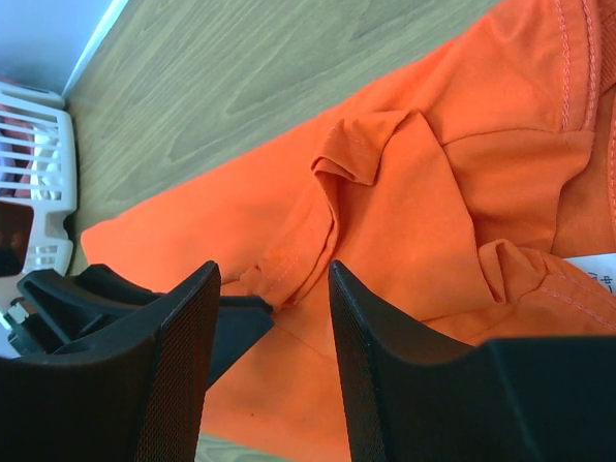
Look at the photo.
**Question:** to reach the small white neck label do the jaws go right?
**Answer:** Yes.

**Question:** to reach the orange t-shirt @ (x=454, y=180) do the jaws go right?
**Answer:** Yes.

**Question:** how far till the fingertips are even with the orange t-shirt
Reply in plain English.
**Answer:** 1.7 inches or so.

